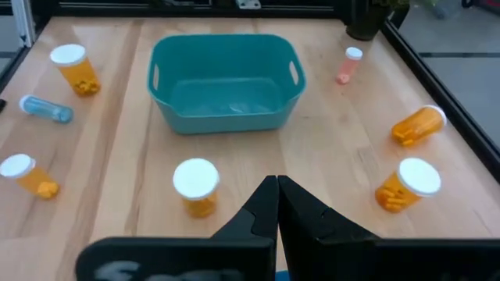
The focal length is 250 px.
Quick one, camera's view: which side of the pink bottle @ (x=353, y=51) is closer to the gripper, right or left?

left

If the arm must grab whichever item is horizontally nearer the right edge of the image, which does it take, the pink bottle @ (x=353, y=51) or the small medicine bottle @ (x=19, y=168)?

the pink bottle

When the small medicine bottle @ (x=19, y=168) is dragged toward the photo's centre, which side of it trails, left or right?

left

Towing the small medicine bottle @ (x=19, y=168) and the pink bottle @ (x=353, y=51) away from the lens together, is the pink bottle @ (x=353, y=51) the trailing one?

no

